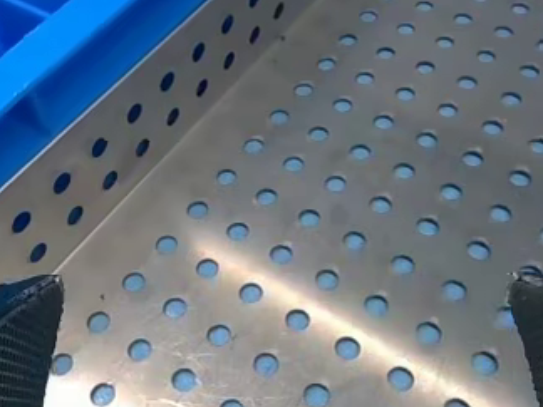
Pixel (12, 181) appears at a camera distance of 17cm.
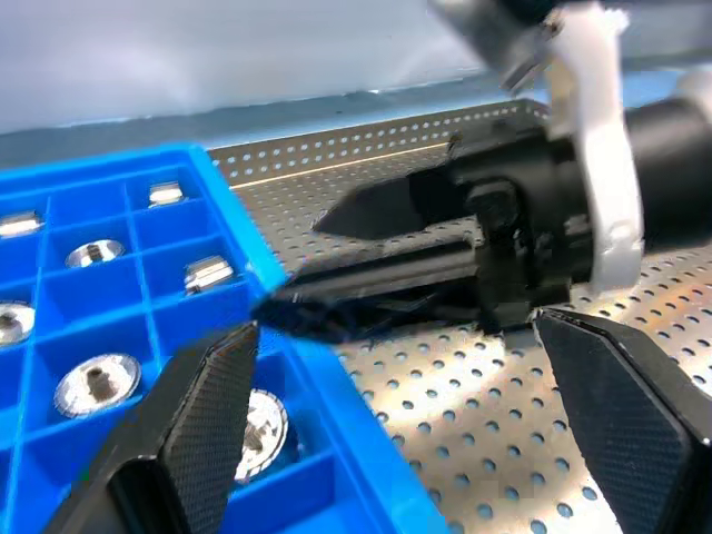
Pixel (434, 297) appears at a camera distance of 12cm.
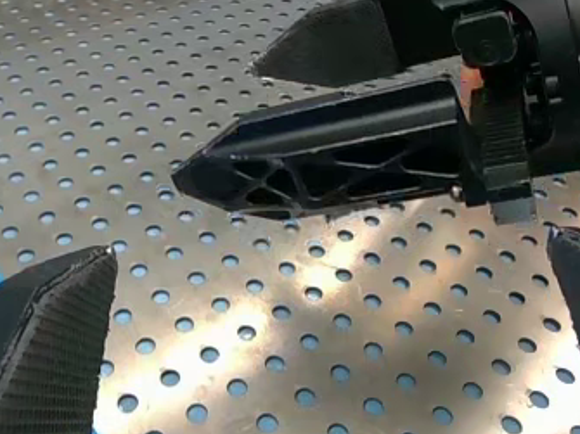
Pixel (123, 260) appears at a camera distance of 24cm.
